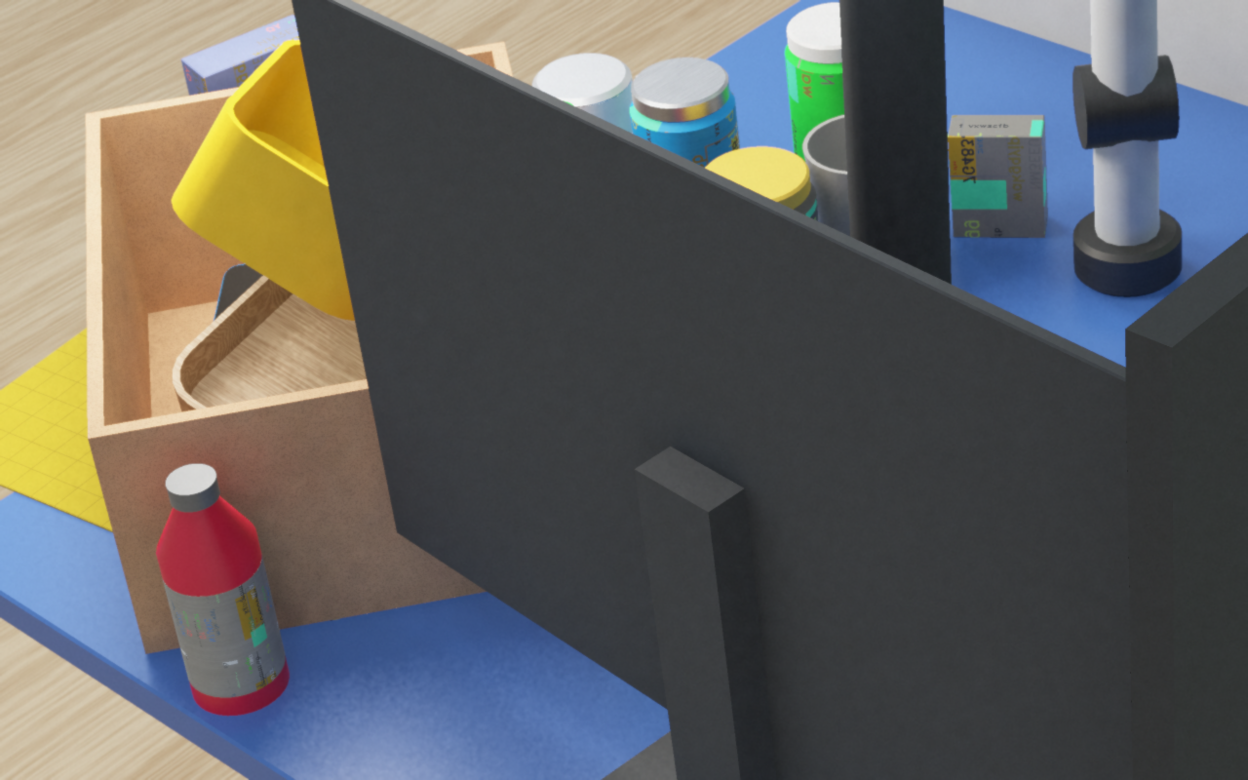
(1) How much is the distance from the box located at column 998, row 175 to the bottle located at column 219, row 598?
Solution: about 2.2 feet
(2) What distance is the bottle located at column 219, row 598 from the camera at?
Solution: about 5.8 feet
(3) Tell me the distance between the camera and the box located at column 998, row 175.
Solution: about 7.0 feet
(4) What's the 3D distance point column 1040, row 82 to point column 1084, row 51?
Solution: about 0.2 feet
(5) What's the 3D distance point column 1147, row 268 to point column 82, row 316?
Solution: about 6.0 feet
